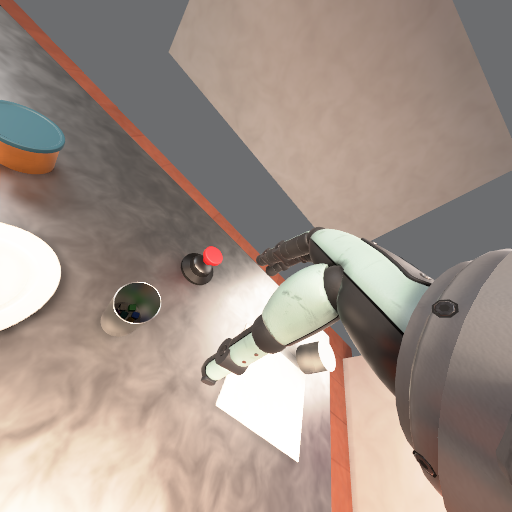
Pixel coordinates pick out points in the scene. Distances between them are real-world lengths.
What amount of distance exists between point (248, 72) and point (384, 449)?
16.260ft

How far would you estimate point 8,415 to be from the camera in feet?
0.805

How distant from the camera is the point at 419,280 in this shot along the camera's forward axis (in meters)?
0.056

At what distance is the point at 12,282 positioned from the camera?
29.7 cm

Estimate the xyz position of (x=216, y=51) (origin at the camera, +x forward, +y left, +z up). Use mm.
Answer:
(3109, 626, 3238)

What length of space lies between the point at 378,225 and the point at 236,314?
4202 mm

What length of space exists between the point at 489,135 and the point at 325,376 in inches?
167.69

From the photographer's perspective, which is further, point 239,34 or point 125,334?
point 239,34

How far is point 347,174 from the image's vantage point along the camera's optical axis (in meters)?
3.540

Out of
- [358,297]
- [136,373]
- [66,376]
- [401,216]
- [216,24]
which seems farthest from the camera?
[401,216]

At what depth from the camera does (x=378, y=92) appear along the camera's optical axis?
112.32 inches

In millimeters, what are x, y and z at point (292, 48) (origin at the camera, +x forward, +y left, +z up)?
(2852, -530, 3014)

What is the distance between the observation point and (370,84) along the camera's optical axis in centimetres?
283.1

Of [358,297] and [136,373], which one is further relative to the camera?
[136,373]

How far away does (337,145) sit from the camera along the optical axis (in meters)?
3.343

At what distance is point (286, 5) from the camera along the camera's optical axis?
264.2 centimetres

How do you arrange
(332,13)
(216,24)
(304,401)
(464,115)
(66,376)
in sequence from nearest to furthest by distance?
1. (66,376)
2. (304,401)
3. (332,13)
4. (464,115)
5. (216,24)

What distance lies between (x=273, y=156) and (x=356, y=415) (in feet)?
12.994

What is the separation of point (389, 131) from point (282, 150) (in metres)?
1.687

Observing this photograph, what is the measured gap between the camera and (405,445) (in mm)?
1594

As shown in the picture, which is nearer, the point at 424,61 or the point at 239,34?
the point at 424,61

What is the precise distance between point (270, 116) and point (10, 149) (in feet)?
12.578

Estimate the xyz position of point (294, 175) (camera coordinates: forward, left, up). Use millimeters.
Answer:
(3803, -746, 1559)
